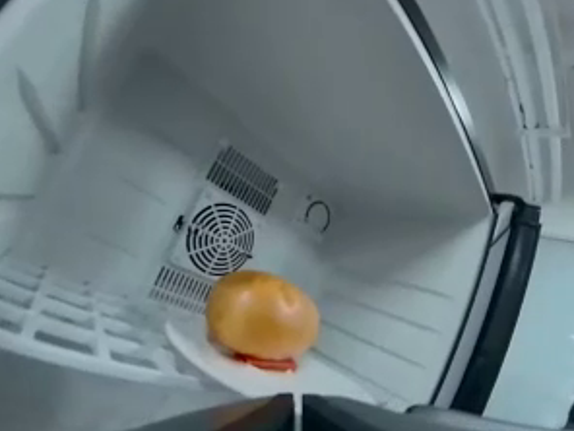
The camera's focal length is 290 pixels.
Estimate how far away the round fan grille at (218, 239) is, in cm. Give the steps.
True span: about 7.5 cm
Opposite edges: (187, 239), (253, 239)
Span in pixels = 253 - 187 = 66 px
Distance from the camera = focal length * true span / span in pixels = 290 * 7.5 / 66 = 33.0 cm
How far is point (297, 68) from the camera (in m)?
0.211
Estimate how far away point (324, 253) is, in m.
0.423
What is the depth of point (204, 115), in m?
0.279
